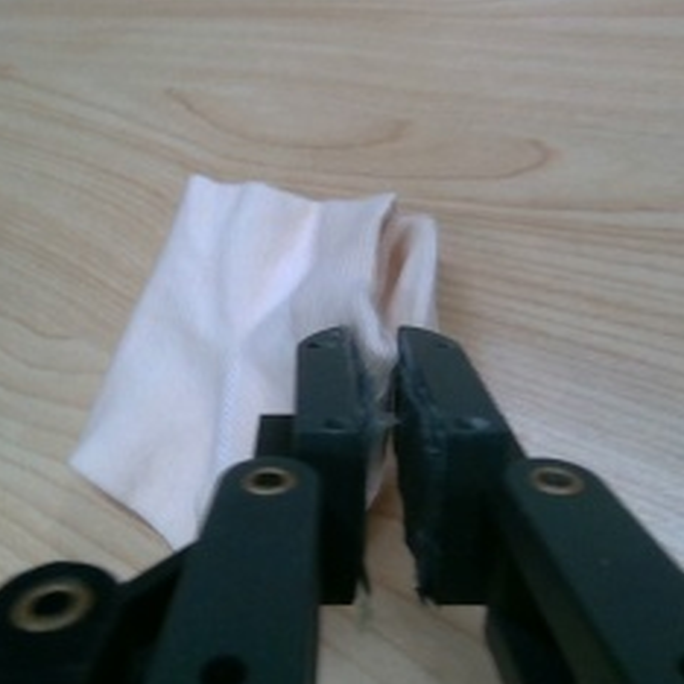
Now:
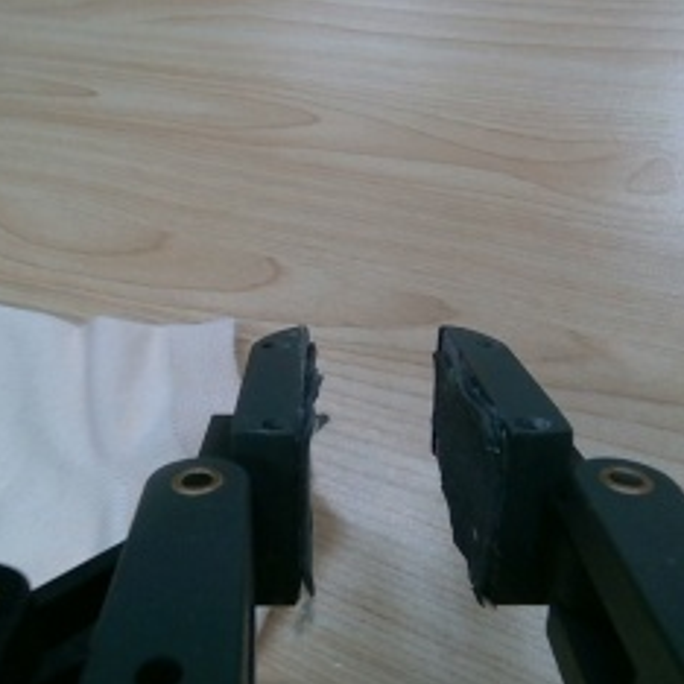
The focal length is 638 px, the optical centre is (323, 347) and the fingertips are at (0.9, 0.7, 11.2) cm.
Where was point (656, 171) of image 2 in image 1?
out of view
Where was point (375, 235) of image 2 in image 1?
[665, 107]
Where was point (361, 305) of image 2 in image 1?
[657, 186]
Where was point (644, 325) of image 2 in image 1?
out of view
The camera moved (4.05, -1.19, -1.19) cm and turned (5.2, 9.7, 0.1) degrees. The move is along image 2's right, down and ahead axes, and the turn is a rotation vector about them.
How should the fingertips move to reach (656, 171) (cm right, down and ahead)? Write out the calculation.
Same point in image 1: out of view, so can't triangulate
Depth ≈ 17.3 cm
Right of the camera = (x − centre x) × depth / focal length = (656 − 323) × 17.3 / 638 = 9.0 cm
Down from the camera = (y − centre y) × depth / focal length = (171 − 347) × 17.3 / 638 = -4.8 cm
From the fingertips = (right, down, depth) − fingertips = (9.0, -4.8, 17.3) − (0.9, 0.7, 11.2) = (8.1, -5.5, 6.1) cm
If I closed now, would that point be between the fingertips? no
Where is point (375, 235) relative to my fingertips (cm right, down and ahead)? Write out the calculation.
Same point in image 1: (665, 107)
Lens distortion: small
With the camera's turn undone = (665, 107) rotated by (-5.2, -9.7, -0.1) degrees = (529, 185)
Disparity in x = 529 − 375 = 154 px
Pixels from centre = 529 − 323 = 206 px
Depth = (focal length × move right − pixels from centre × move ahead) / disparity = (638 × 4.05 − 206 × (-1.19)) / 154 = (2583.9 − (-245.14)) / 154 = 2829.04 / 154 = 18.4 cm
Right of the camera = (x − centre x) × depth / focal length = (375 − 323) × 18.4 / 638 = 1.5 cm
Down from the camera = (y − centre y) × depth / focal length = (235 − 347) × 18.4 / 638 = -3.2 cm
From the fingertips = (right, down, depth) − fingertips = (1.5, -3.2, 18.4) − (0.9, 0.7, 11.2) = (0.6, -3.9, 7.2) cm
If I closed now, would that point be between the fingertips? no
